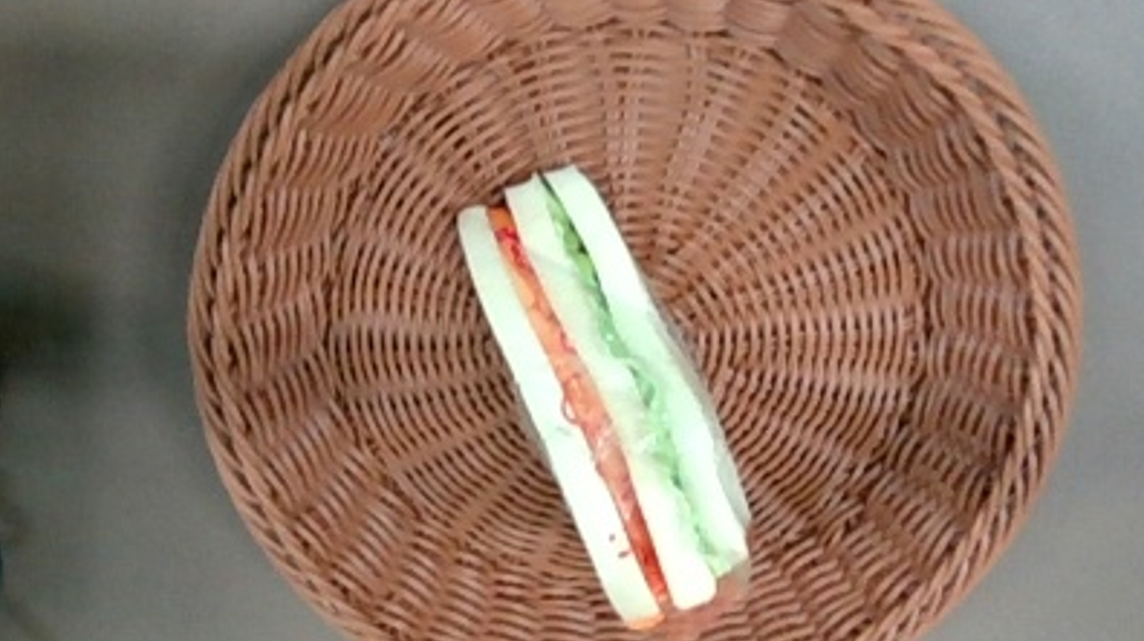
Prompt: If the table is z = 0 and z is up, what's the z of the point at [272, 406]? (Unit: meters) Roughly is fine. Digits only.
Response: 0.04

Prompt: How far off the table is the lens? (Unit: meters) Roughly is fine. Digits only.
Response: 0.40

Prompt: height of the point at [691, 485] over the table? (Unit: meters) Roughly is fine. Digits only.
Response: 0.11

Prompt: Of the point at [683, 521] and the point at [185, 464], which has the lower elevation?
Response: point at [185, 464]

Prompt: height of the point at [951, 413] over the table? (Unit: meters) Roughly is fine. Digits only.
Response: 0.03

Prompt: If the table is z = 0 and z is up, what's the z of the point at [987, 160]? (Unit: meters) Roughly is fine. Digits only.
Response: 0.05

